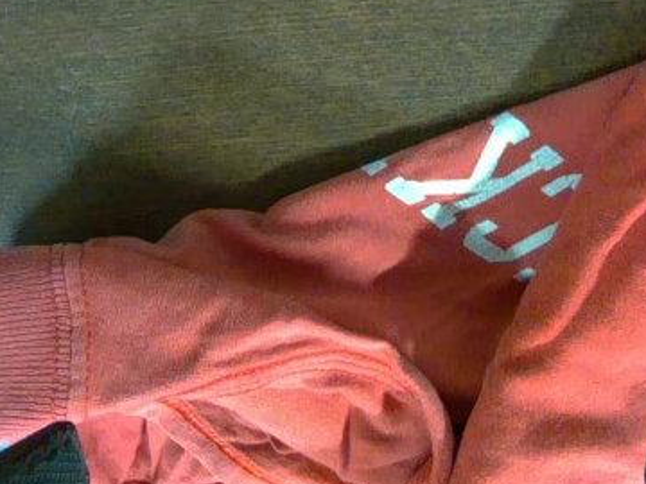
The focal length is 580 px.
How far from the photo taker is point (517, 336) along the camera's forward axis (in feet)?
0.527

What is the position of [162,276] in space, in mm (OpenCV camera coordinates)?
(-44, 10, 164)

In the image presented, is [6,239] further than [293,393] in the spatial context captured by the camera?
Yes

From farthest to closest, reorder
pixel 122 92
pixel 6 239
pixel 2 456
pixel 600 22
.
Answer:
pixel 6 239 → pixel 122 92 → pixel 600 22 → pixel 2 456

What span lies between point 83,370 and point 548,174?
0.465 feet

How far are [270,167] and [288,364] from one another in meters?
0.060

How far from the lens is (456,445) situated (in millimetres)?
187

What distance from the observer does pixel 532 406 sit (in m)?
0.160

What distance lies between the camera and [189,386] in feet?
0.551

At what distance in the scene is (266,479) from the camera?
0.668 ft

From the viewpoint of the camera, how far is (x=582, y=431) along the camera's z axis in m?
0.158

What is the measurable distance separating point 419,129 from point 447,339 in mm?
67

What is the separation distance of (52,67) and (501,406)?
0.165 meters

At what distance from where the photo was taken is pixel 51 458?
89 mm

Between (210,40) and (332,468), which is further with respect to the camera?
(332,468)

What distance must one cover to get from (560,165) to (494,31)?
0.141 feet

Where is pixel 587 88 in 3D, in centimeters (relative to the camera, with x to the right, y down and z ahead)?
(7.4, -4.3, 15.7)

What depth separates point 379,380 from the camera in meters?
0.177

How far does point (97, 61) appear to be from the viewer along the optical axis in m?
0.176

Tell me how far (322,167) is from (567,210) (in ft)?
0.238

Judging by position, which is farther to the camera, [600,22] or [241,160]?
[241,160]

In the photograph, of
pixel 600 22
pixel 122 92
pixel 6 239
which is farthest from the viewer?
pixel 6 239

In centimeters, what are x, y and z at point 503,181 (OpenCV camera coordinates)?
(5.3, -1.8, 16.9)
